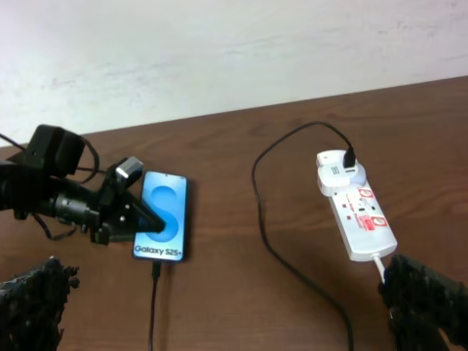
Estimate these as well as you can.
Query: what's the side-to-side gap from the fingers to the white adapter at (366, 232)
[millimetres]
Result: right by 201
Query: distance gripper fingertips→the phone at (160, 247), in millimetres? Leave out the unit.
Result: 401
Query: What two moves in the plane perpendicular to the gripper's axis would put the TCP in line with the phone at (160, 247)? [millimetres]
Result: left by 91 / down by 228
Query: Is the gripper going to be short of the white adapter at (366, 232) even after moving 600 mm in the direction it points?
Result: no
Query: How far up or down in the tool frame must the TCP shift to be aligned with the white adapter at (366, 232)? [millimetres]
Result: down by 183
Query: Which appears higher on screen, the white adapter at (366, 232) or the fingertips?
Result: the white adapter at (366, 232)
